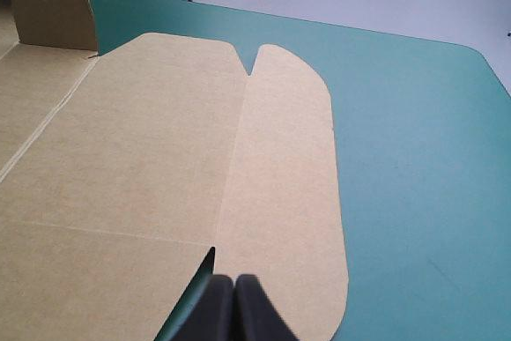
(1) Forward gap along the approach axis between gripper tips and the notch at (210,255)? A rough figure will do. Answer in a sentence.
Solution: Only counting the approach direction, the notch at (210,255) is forward of the fingertip plane by 0.18 m.
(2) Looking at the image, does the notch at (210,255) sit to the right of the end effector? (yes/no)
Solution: No
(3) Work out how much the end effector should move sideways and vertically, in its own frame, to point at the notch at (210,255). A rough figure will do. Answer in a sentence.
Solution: To line the gripper up with the notch at (210,255) in its own frame, it should move 0.02 m left and 0.09 m down.
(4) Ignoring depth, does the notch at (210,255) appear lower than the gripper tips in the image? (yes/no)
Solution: No.
